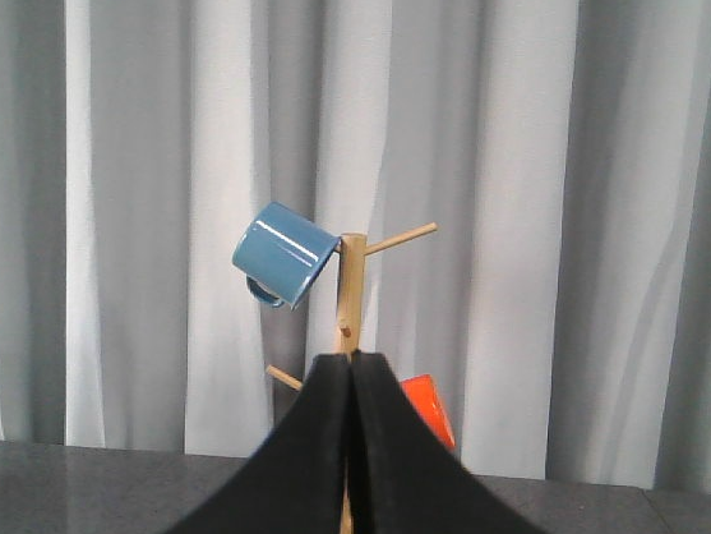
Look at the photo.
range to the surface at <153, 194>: 69 centimetres
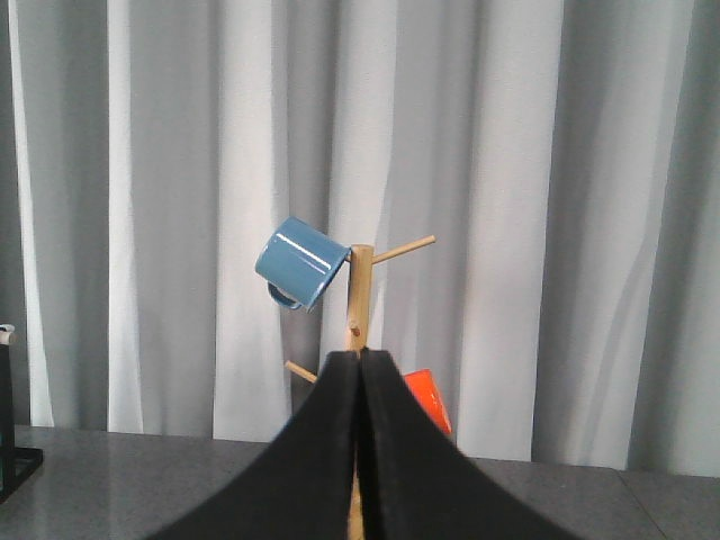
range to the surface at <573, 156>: 65 centimetres
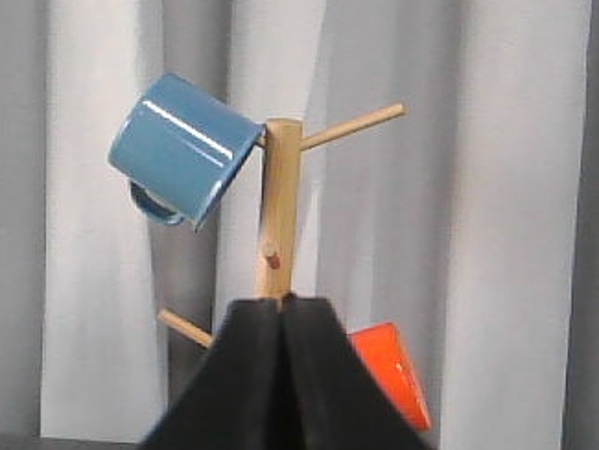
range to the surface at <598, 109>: 68 centimetres
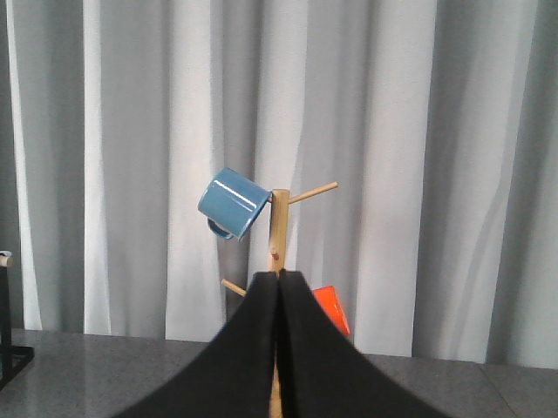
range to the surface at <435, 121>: 66 centimetres
